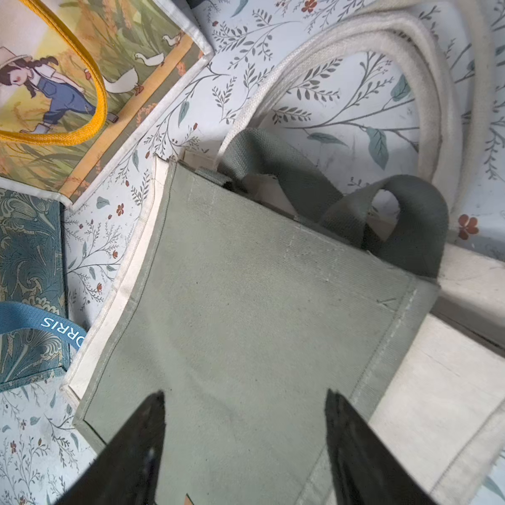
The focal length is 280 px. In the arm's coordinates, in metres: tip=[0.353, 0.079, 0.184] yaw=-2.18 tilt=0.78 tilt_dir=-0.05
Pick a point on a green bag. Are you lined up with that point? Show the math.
Green bag: pixel (250, 305)
Spot straight below the gripper: (326, 353)
Gap right in the image: about -0.059 m
Gap up in the image: about 0.029 m
Image right, in the arm's axes = (cos(yaw), sin(yaw)) = (cos(-2.18), sin(-2.18)) = (-0.572, -0.820)
Image up, in the arm's axes = (-sin(yaw), cos(yaw)) = (0.820, -0.572)
Move = gap right * image right + gap up * image up = -0.059 * (-0.572, -0.820) + 0.029 * (0.820, -0.572) = (0.058, 0.032) m
Goal = tip + move = (0.353, 0.079) + (0.058, 0.032) = (0.411, 0.111) m
Distance to move = sqrt(0.058^2 + 0.032^2) = 0.066 m
Lined up (within 0.02 m)? 0.066 >= 0.02, so no
